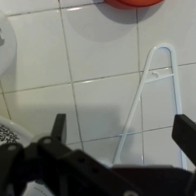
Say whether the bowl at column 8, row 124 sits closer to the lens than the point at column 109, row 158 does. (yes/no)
yes
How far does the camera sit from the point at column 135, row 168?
9.8 cm
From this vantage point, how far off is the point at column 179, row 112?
37.4 cm
